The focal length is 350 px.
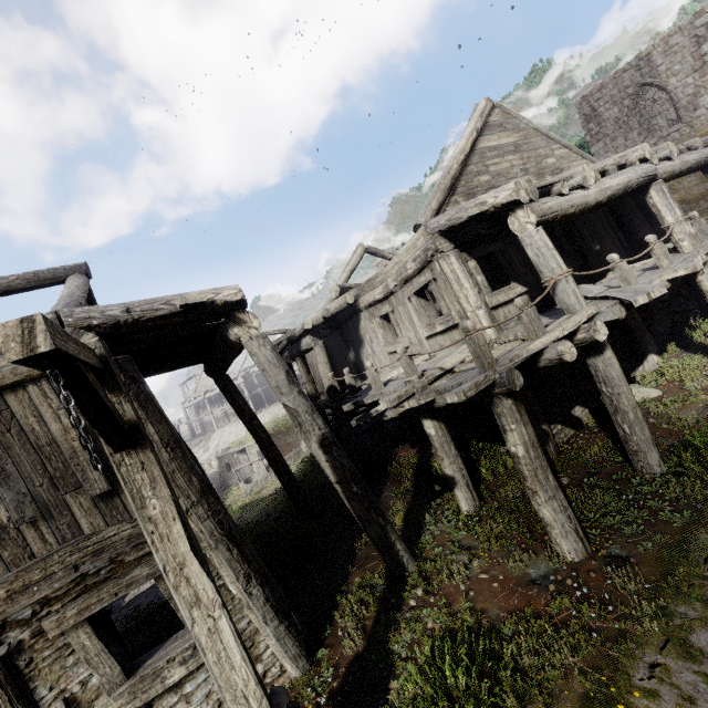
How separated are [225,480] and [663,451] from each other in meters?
32.2

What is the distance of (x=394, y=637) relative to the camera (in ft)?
15.6

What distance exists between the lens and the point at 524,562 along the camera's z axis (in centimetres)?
520

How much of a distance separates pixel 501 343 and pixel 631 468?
3164 mm

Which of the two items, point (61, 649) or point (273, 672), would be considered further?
point (273, 672)

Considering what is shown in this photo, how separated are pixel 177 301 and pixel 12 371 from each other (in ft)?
6.81

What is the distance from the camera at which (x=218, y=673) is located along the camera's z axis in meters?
2.89

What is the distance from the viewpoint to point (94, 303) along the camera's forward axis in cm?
941

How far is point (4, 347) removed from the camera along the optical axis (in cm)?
169

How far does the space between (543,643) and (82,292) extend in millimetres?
9551

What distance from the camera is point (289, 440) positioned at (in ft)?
90.4

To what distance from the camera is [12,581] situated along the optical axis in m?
3.97

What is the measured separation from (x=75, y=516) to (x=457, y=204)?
9.84 m

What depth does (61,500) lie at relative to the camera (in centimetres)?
434

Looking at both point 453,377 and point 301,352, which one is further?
point 301,352

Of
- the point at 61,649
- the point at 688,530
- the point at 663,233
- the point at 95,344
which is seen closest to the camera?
the point at 95,344

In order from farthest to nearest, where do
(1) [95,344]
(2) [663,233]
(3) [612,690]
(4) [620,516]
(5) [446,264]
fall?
(2) [663,233], (5) [446,264], (4) [620,516], (3) [612,690], (1) [95,344]

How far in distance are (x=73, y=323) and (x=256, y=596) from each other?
445 centimetres

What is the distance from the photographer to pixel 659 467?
5.83 m

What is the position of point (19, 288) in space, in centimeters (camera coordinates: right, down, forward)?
(-788, -155, 834)

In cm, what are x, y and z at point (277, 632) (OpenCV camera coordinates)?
(-106, 383, 487)

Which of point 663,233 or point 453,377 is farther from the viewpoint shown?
point 663,233

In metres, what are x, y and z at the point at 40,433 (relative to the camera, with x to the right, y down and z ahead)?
(-3.92, 0.99, 4.43)
